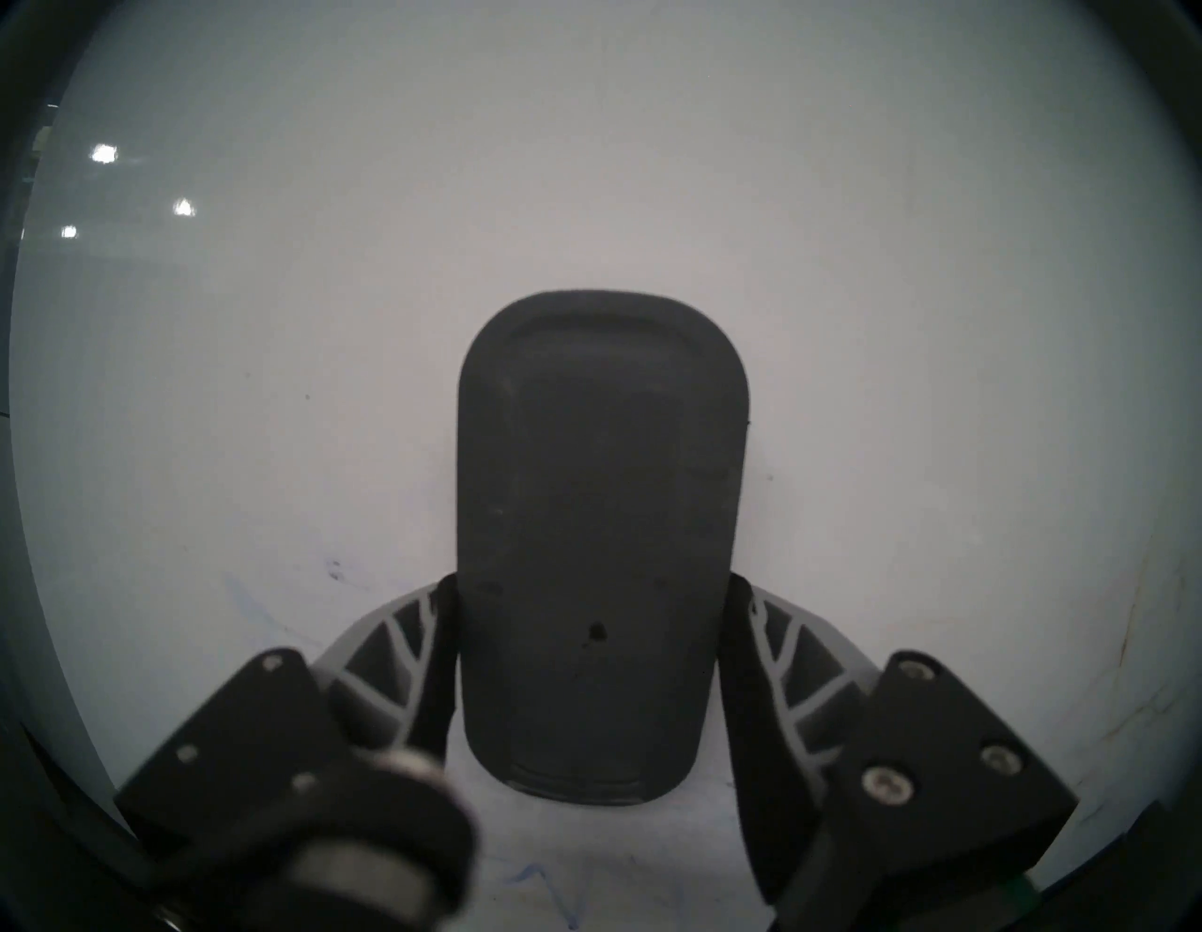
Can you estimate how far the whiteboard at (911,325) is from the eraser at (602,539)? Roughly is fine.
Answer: 9 cm
